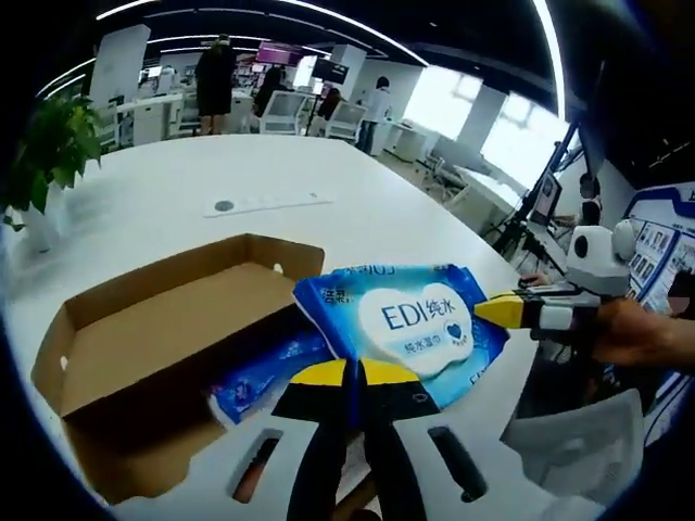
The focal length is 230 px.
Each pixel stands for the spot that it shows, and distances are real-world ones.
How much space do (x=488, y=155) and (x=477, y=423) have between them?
5019mm

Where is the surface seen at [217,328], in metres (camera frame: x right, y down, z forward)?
(-0.111, 0.057, 0.155)

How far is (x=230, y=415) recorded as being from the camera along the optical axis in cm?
12.7

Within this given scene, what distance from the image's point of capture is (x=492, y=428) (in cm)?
21.5

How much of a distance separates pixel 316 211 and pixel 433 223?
1.143ft

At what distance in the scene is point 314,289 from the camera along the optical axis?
132mm

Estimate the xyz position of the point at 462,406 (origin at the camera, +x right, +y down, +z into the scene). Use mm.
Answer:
(144, 201, 239)

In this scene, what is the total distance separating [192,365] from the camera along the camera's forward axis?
129mm

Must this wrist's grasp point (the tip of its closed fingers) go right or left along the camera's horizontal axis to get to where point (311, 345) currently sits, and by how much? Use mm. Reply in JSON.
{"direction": "left", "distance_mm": 39}

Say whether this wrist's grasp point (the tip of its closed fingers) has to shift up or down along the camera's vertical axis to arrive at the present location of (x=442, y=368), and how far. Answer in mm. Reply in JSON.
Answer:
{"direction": "down", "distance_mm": 24}

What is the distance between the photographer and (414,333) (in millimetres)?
140

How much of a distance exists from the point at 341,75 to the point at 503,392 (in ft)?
13.957

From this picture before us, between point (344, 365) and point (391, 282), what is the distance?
7.4 centimetres

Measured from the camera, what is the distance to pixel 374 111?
9.985 ft

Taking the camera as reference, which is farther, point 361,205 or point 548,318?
point 361,205

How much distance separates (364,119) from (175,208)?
11.382 feet

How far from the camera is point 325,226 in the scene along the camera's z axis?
17.79 inches

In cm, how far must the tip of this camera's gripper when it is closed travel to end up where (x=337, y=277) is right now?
4.3

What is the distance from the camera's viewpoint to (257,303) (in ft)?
0.625

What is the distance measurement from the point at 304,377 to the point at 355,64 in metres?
7.506

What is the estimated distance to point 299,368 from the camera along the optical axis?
0.180 meters

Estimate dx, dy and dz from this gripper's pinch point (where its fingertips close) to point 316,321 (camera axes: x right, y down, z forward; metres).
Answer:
(-0.020, -0.014, 0.002)

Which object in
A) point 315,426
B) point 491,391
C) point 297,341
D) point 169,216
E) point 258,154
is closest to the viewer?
point 315,426

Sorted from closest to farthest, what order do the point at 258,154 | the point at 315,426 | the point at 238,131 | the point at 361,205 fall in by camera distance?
the point at 315,426
the point at 361,205
the point at 258,154
the point at 238,131

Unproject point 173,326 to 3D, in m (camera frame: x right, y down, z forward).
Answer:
(-0.167, 0.062, 0.154)

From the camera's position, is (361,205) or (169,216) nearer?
(169,216)

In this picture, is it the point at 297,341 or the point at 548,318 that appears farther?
the point at 297,341
